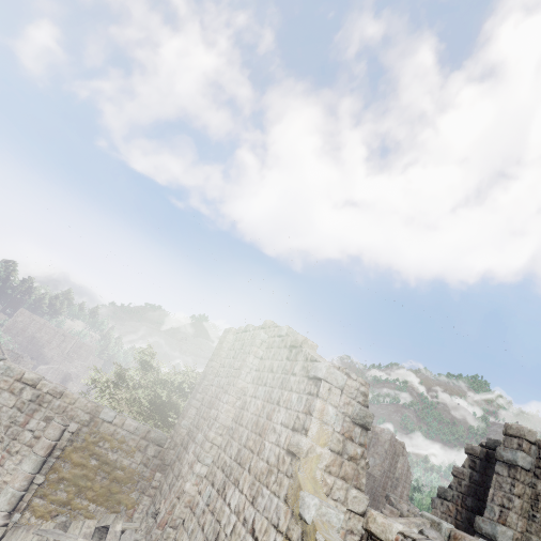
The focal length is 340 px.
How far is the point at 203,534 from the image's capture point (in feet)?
31.4

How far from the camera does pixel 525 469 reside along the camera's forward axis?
11.3 metres

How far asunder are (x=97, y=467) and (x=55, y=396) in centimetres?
357

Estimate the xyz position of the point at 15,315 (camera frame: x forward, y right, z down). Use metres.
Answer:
(77.63, -56.17, 10.71)

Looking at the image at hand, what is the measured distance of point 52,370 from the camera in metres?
64.4

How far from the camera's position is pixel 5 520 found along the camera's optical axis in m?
13.0

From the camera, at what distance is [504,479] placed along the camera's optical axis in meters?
11.3

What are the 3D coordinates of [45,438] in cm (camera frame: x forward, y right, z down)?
(1398, -898, 687)

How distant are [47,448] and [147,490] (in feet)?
14.9

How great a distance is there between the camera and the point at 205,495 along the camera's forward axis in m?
10.8

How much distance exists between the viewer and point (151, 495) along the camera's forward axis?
15.2 m

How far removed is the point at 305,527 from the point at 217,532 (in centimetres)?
383

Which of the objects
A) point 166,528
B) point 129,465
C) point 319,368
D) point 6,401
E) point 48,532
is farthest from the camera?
point 129,465

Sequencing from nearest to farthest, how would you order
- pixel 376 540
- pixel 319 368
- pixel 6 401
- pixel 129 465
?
pixel 376 540, pixel 319 368, pixel 6 401, pixel 129 465

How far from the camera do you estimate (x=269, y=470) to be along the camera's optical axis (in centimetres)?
857

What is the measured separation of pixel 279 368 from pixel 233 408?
2.66 m

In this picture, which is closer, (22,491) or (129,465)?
(22,491)

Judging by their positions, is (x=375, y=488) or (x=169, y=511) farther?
(x=375, y=488)

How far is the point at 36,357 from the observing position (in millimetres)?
79556

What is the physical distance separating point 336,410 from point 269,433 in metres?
2.18

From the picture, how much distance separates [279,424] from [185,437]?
8524 mm

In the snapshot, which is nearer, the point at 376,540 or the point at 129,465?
the point at 376,540

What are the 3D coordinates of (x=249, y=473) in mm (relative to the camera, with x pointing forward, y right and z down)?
(9321, -550, 5615)
